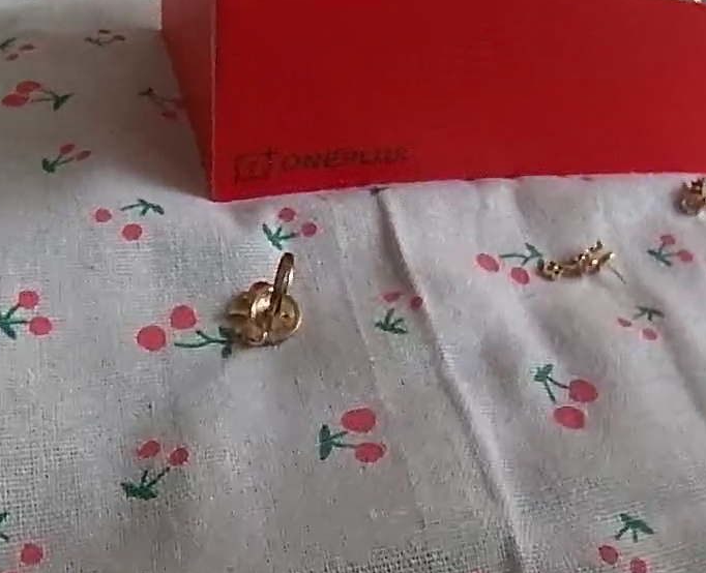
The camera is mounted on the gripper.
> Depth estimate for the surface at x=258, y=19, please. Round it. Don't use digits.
fifteen centimetres
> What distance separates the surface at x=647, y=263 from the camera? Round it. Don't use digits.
nineteen centimetres
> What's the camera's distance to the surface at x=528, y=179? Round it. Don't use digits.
twenty centimetres
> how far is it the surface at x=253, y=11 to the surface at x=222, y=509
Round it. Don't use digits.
ten centimetres
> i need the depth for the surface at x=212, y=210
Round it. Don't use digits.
seventeen centimetres
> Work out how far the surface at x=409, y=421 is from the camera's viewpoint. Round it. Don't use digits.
fourteen centimetres
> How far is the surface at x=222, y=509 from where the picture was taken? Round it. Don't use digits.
twelve centimetres
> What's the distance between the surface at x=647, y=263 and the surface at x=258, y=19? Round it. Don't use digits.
eleven centimetres
